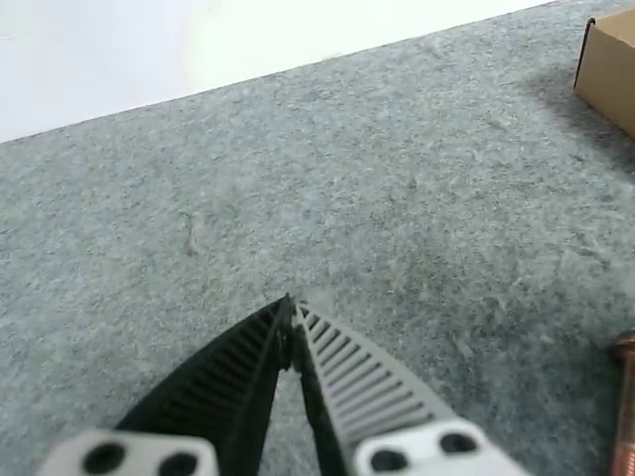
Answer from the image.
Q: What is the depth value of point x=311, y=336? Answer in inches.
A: The camera is 4.5 inches from point x=311, y=336.
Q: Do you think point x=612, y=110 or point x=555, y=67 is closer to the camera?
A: Point x=612, y=110 is the nearer one.
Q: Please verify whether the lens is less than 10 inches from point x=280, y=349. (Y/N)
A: Y
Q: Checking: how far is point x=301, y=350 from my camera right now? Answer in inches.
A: Depth: 4.5 inches.
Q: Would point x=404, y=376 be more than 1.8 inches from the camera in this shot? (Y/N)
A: Y
